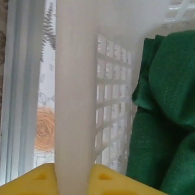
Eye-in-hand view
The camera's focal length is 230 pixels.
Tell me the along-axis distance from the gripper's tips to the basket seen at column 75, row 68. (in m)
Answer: 0.008 m
